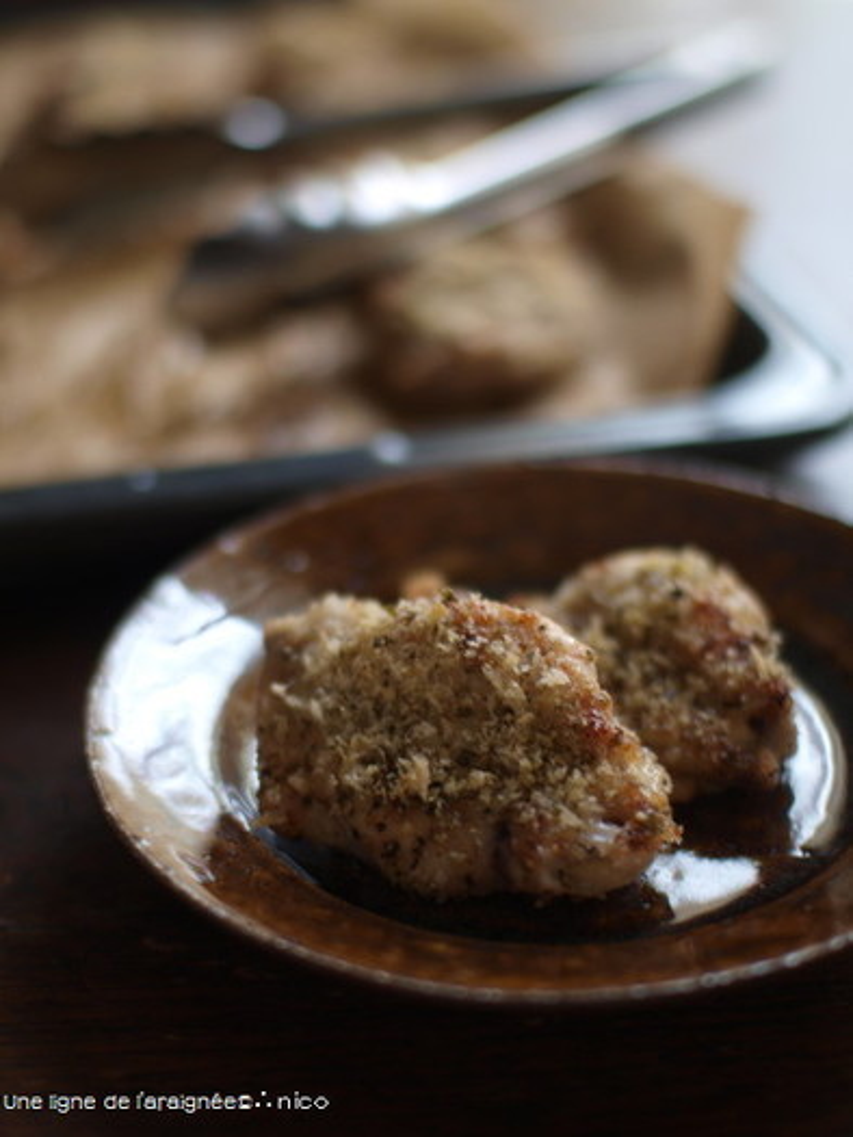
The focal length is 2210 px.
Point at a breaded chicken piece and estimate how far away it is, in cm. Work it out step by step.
Location: (453, 748)
Edges: (263, 678), (674, 830)
Apparent size = sqrt((674 - 263)**2 + (830 - 678)**2) = 438 px
Real size ~ 7.8 cm
Distance = focal length * real size / apparent size = 2210 * 7.8 / 438 = 39.4 cm
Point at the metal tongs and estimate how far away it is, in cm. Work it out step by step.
Location: (447, 187)
Edges: (174, 304), (767, 48)
Apparent size = sqrt((767 - 174)**2 + (304 - 48)**2) = 646 px
Real size ~ 19.6 cm
Distance = focal length * real size / apparent size = 2210 * 19.6 / 646 = 67.1 cm
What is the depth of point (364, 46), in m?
0.875
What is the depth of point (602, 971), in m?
0.366
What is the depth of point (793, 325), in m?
0.582
